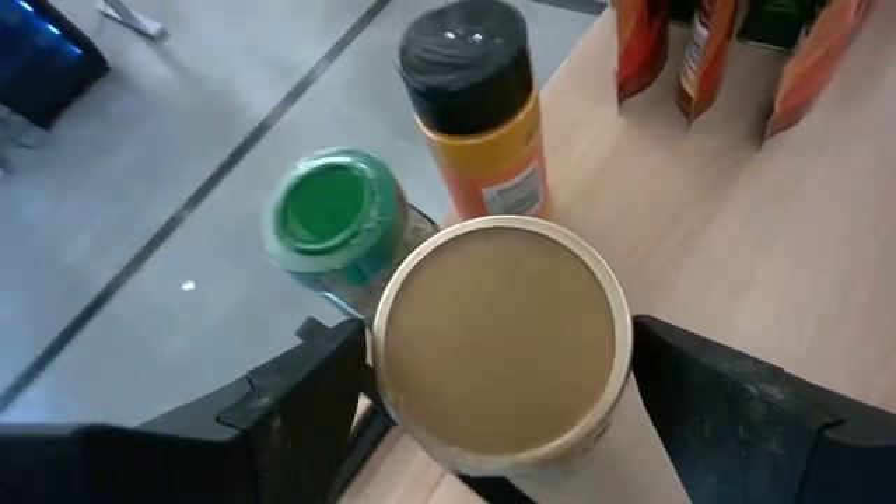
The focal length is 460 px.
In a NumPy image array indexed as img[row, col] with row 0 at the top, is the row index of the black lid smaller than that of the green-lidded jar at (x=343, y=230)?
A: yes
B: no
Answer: A
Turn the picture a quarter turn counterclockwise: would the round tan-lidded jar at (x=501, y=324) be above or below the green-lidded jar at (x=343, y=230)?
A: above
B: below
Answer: A
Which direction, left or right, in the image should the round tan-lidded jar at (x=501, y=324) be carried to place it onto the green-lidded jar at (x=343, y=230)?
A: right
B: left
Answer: B
